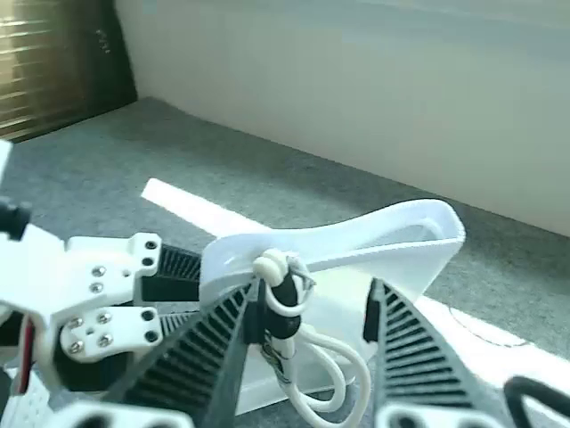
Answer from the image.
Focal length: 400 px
Tell me how far into the scene the point at (193,53) sits, measured from the camera. In cm, please.
It's 69.3 centimetres away.
Tell me how far into the scene the point at (28,117) sits, measured from the camera. In cm, please.
It's 71.9 centimetres away.
Tell me how far into the scene the point at (285,19) sits, measured from the camera. In cm, please.
It's 56.4 centimetres away.
Tell me how far into the scene the point at (482,61) sits, measured from the camera. In cm, please.
It's 46.0 centimetres away.
Tell me how far into the scene the point at (110,351) sits, measured from the camera. In cm, please.
It's 16.2 centimetres away.
Tell me how far into the scene the point at (257,199) sits, measured from the camera. In cm, please.
It's 54.5 centimetres away.
Please compute the straight-line distance between the point at (244,344) and the point at (482,61). In cm, please.
Close to 46.5 centimetres.
